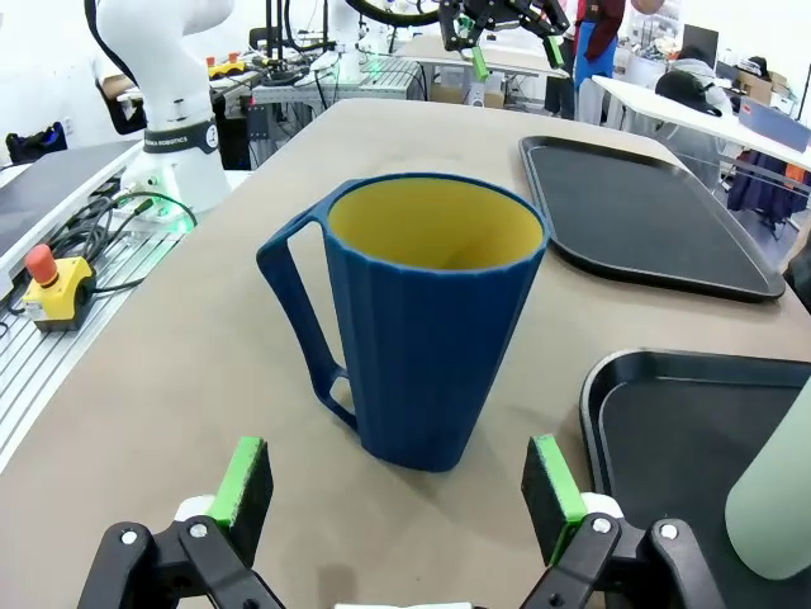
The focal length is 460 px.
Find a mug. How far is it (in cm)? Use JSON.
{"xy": [435, 254], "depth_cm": 20.3}
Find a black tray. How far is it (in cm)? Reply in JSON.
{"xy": [631, 216], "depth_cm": 43.6}
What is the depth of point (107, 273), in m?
0.567
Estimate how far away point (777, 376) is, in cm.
25.0
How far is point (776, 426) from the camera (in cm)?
22.2
